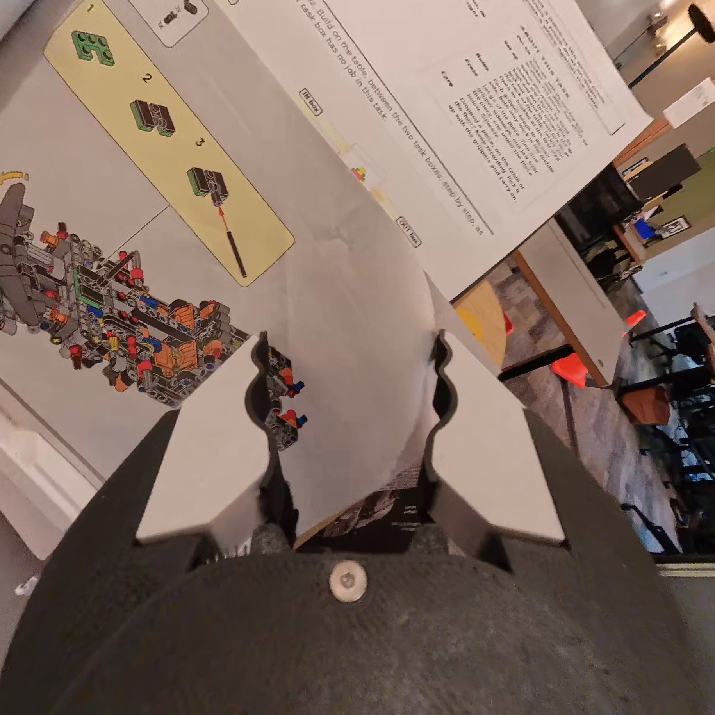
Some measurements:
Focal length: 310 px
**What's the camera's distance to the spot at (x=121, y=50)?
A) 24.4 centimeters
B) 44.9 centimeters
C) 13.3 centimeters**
C) 13.3 centimeters

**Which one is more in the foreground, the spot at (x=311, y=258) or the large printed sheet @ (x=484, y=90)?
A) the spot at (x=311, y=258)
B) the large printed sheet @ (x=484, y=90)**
A) the spot at (x=311, y=258)

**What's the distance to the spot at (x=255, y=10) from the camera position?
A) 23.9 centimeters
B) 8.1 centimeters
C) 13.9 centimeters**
C) 13.9 centimeters

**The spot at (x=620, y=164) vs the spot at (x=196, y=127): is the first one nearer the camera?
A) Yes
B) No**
B) No

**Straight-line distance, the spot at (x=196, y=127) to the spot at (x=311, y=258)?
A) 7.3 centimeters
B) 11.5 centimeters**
A) 7.3 centimeters

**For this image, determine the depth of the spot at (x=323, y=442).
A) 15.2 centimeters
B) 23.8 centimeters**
A) 15.2 centimeters

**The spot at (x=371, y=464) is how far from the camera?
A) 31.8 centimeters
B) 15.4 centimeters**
B) 15.4 centimeters

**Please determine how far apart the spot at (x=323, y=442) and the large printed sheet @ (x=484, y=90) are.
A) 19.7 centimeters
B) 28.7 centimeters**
A) 19.7 centimeters

